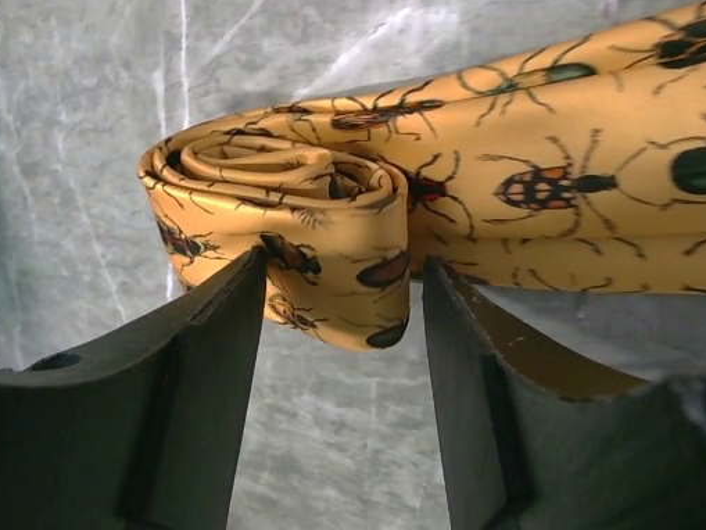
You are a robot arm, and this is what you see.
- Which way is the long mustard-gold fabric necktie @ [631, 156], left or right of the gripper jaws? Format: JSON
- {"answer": "right"}
